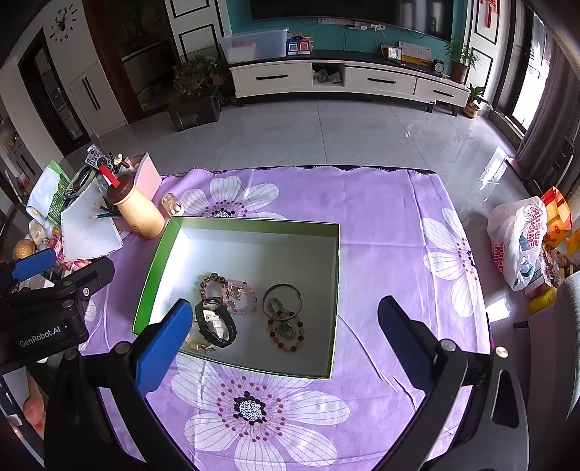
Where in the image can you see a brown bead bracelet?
(212, 278)

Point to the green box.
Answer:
(333,290)

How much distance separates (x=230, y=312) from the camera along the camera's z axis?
1.049 ft

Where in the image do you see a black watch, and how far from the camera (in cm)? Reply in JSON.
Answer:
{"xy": [216, 322], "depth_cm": 29.0}

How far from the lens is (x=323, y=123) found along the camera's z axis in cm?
134.5

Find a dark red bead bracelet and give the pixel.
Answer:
(286, 333)

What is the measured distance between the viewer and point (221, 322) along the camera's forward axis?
302 mm

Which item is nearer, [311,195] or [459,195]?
[311,195]

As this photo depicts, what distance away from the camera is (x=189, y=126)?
4.880 feet

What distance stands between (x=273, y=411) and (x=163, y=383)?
0.592ft

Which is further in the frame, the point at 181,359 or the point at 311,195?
the point at 311,195

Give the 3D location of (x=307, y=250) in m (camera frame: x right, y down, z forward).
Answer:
(0.034, 0.023, 0.365)

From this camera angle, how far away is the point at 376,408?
0.23 meters

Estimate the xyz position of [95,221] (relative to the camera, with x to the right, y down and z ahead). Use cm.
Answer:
(-43.2, -3.2, 36.6)

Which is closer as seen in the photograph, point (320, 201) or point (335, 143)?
point (320, 201)

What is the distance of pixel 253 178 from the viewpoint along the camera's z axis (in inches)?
18.58

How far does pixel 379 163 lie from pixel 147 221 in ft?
3.72

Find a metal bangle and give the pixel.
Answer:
(281, 300)

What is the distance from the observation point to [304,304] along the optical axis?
0.32 m

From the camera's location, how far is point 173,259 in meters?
0.35

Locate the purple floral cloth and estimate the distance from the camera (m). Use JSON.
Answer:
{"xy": [380, 232], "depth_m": 0.375}

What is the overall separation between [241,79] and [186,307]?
1.75m

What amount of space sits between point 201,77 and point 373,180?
1712mm
